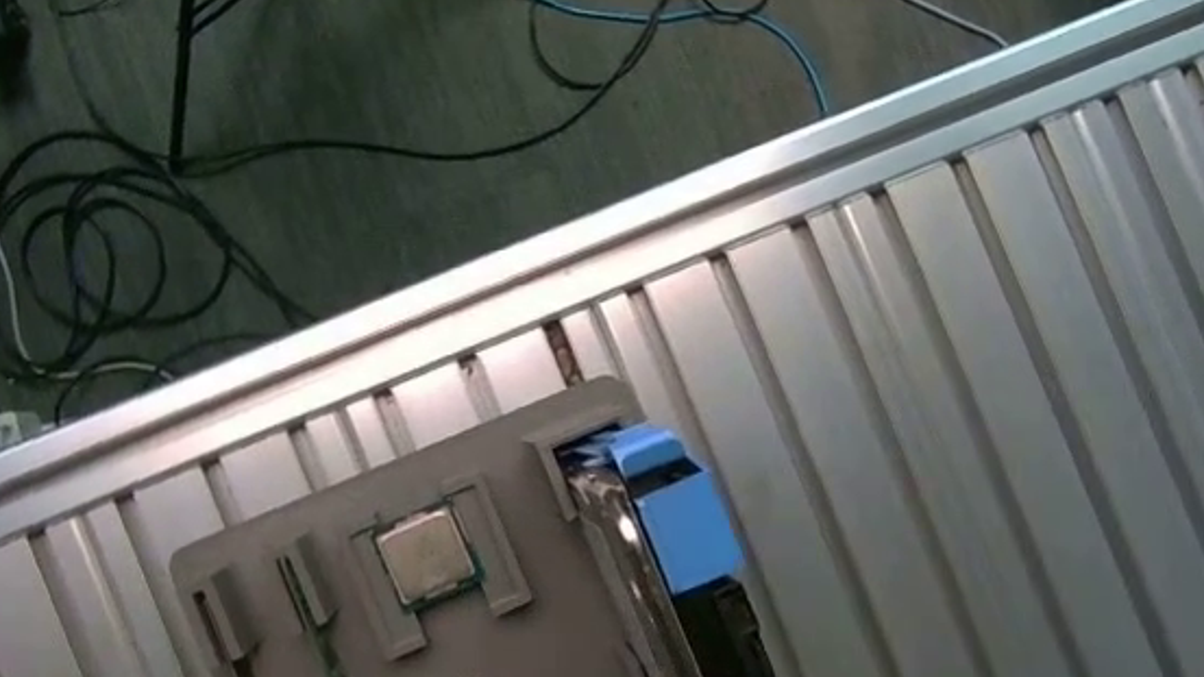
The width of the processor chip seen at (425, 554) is 3.4 centimeters.
